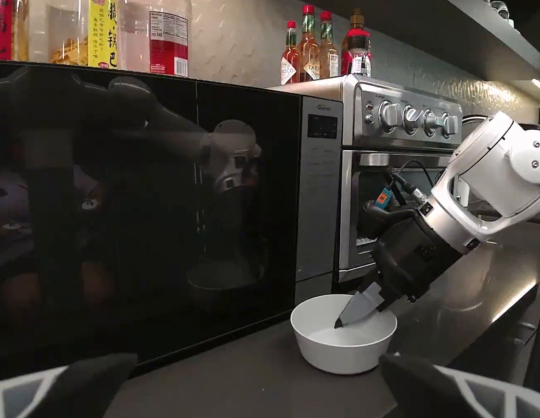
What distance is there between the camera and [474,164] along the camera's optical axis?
392 millimetres

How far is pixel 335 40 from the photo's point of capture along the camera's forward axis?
113.1 centimetres

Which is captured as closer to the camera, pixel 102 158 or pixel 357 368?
pixel 102 158

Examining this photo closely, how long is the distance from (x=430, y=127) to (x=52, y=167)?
65.1cm

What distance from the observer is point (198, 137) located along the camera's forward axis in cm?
41.8

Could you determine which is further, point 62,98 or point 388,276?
point 388,276

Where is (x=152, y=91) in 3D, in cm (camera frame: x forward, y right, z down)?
(37.8, -11.0, -11.2)

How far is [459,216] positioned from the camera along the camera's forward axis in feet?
1.313

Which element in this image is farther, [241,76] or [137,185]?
[241,76]

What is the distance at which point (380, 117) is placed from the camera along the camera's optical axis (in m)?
0.643

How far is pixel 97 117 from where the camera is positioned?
343 millimetres

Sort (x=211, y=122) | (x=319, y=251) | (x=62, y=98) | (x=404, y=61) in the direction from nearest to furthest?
1. (x=62, y=98)
2. (x=211, y=122)
3. (x=319, y=251)
4. (x=404, y=61)

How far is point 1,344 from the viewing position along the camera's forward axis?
0.298 meters

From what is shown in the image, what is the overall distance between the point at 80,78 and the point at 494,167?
0.385 meters

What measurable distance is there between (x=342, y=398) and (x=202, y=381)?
144 mm

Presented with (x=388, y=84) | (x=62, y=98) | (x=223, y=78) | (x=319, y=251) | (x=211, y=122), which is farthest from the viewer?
(x=223, y=78)

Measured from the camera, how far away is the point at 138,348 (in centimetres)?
39.2

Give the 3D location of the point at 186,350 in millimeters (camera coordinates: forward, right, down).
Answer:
(437, -94, 159)

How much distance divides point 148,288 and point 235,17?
0.731 meters

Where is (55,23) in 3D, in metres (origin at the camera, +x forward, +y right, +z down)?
(0.538, -0.298, -0.265)

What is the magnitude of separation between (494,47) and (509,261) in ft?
2.649

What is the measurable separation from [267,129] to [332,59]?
0.488 metres

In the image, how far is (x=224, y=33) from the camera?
899 millimetres
